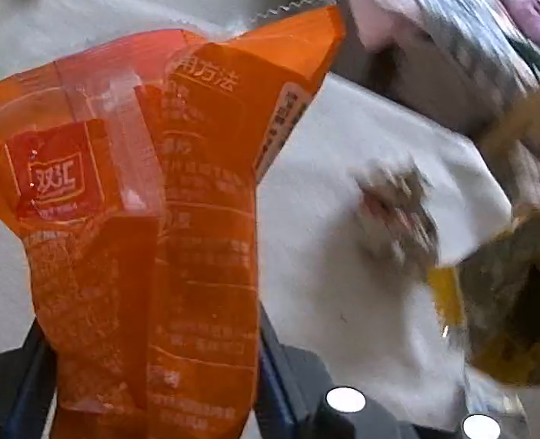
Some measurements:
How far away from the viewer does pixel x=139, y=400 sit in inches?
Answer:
3.3 inches.
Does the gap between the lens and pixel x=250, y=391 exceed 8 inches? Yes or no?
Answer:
No.
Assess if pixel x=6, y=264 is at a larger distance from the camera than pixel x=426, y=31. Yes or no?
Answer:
No.
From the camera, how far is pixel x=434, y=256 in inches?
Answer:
13.9 inches.
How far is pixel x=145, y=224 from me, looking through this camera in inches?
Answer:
3.7 inches.
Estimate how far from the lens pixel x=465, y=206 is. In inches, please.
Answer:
19.3 inches.
